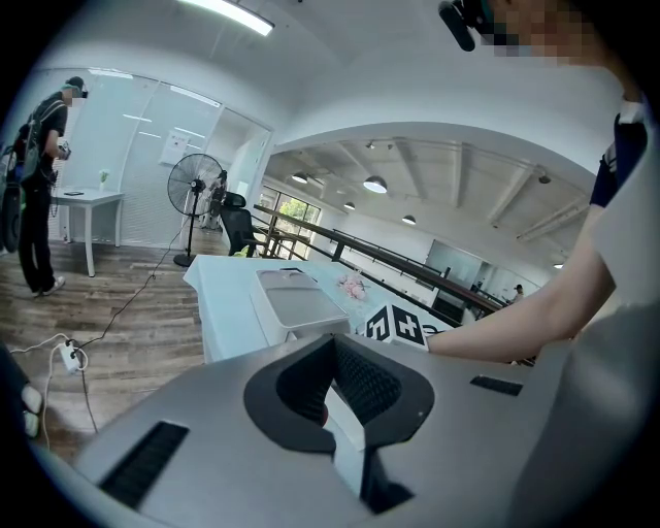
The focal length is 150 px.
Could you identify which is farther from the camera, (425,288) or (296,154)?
(296,154)

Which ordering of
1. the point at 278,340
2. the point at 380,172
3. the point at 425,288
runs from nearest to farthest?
the point at 278,340 → the point at 425,288 → the point at 380,172

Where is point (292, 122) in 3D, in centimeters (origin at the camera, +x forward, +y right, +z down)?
(225.0, -69.7, -255.0)

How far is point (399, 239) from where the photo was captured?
19.526ft

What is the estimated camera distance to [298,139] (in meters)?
2.058

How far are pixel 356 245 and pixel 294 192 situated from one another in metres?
5.125

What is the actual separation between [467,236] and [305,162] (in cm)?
663.8

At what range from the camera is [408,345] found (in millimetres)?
163

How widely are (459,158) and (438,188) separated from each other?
68.78 inches

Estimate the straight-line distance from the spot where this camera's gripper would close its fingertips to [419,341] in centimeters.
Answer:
13.8

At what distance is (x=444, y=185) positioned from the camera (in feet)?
13.053

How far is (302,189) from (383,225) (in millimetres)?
3602

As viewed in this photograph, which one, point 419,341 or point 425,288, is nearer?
point 419,341

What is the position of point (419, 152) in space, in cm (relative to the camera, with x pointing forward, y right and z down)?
(321.0, 228.8, -281.4)

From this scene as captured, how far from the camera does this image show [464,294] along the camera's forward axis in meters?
0.816

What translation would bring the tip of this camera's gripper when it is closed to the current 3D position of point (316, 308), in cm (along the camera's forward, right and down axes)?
(27.3, -4.4, 6.8)

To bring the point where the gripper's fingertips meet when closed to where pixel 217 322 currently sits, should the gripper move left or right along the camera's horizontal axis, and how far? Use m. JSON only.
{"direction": "left", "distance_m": 0.280}

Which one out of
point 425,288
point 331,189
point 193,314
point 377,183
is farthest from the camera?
point 331,189

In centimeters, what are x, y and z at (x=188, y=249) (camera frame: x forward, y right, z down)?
(176.8, -203.3, -17.1)

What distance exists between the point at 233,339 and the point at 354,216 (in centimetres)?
719.2

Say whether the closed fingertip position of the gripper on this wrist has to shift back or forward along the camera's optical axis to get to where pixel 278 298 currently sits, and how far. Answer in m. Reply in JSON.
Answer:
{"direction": "forward", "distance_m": 0.255}

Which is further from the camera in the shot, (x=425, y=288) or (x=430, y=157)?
(x=425, y=288)

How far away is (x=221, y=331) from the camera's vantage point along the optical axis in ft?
0.966

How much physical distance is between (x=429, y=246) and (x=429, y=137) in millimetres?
5162

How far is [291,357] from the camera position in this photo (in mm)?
70

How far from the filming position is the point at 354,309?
634mm

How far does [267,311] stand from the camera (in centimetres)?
33.5
